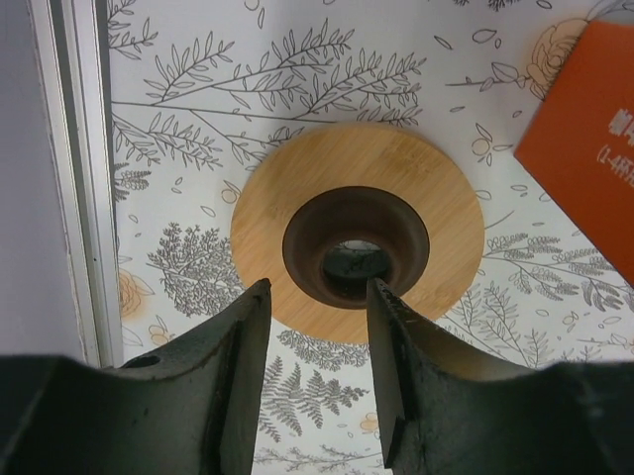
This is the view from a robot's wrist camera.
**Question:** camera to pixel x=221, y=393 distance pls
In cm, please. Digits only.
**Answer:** 7.5

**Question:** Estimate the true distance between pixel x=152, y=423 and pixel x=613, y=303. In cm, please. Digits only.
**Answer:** 23.9

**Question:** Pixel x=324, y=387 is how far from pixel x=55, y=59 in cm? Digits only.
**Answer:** 23.1

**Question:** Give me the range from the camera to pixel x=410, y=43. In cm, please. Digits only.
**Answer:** 15.0

